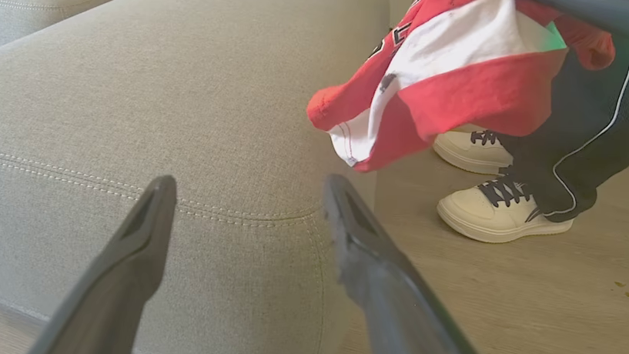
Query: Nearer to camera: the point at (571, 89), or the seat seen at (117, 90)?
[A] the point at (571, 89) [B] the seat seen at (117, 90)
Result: B
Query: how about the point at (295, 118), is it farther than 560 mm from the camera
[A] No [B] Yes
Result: A
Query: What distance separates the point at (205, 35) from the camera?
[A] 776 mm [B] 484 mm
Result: B
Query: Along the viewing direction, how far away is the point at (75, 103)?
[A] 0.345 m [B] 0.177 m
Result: A
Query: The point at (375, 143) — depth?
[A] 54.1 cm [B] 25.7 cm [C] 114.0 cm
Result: B
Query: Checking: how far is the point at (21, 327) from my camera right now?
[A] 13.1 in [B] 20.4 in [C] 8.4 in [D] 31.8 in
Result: B
